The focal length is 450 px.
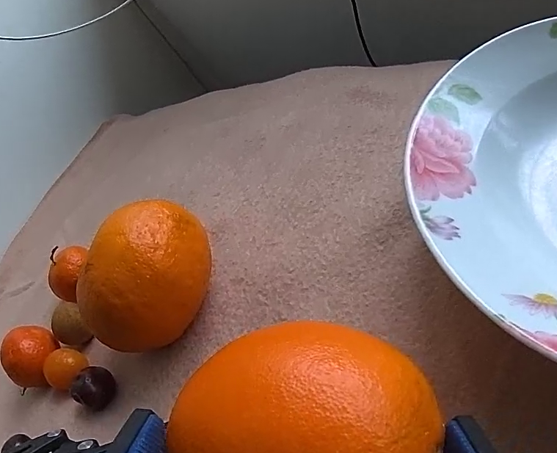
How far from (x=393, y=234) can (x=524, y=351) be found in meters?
0.074

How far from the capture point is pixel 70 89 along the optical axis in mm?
448

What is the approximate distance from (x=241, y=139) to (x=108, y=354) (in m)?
0.154

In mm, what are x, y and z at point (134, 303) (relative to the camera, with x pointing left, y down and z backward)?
(58, 29, -173)

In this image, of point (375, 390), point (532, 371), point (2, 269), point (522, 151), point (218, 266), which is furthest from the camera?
point (2, 269)

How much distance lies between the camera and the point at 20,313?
32.3 centimetres

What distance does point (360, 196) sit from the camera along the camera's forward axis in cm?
20.2

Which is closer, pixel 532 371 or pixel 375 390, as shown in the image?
pixel 375 390

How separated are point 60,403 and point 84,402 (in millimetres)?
37

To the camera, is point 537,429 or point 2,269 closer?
point 537,429

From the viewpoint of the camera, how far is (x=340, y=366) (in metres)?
0.096

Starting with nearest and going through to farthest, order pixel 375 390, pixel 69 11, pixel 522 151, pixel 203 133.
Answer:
pixel 375 390 → pixel 522 151 → pixel 203 133 → pixel 69 11

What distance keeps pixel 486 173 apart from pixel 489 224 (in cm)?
2.6

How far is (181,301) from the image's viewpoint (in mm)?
184

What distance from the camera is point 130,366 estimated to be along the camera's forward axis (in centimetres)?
21.3

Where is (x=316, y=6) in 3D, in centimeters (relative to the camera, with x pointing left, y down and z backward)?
(-3.4, -21.5, -40.2)

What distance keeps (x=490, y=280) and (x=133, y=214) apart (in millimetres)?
143

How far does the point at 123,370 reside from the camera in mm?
214

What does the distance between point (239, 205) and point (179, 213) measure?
5.4 cm

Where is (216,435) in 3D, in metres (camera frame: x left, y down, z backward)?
(0.015, 0.047, -0.094)

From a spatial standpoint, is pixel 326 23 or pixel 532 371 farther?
pixel 326 23

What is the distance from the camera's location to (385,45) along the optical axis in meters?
0.401

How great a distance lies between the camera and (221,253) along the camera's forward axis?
0.753 feet
